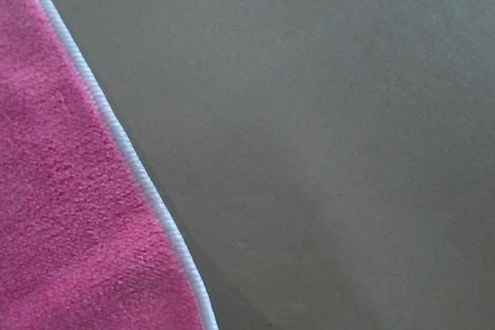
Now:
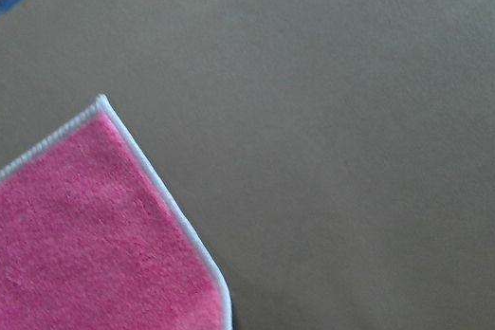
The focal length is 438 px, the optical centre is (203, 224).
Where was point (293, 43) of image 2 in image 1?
out of view
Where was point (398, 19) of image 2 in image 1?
out of view
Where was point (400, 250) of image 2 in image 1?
[446, 198]
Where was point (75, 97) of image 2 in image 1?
out of view
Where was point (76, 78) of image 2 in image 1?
out of view
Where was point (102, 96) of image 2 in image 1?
out of view
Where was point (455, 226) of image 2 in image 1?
out of view
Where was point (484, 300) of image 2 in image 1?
out of view
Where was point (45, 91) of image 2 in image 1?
out of view
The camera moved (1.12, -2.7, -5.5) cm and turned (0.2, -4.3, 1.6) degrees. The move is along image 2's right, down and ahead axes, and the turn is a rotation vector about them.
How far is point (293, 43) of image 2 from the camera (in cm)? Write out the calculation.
Match in image 1: out of view, so can't triangulate
Depth by eye: about 24.2 cm
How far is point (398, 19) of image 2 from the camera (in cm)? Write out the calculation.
Match in image 1: out of view, so can't triangulate
Depth by eye: about 23.4 cm
